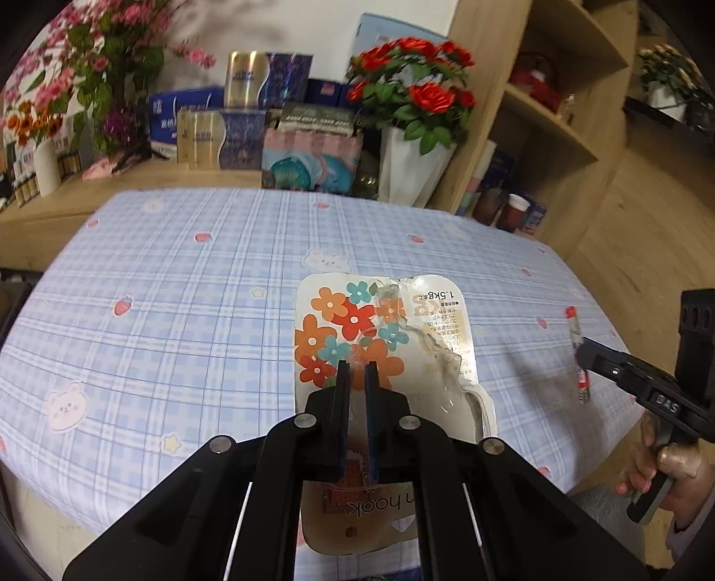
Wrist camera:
The wooden shelf near (551, 119) — depth? -> 41.6 cm
Is the gap between the camera and the spot at (576, 334) smaller than 30 cm? Yes or no? -> yes
distance from camera to the checked tablecloth near (179, 286)? -> 28.0 cm
I need to know which is nearer the camera, the spot at (555, 110) or the flat hook package near (380, 340). -> the flat hook package near (380, 340)
Distance between the flat hook package near (380, 340) and the spot at (576, 334) please -> 16.4 cm
Quick one: depth of the spot at (566, 217)? -> 64.9 cm
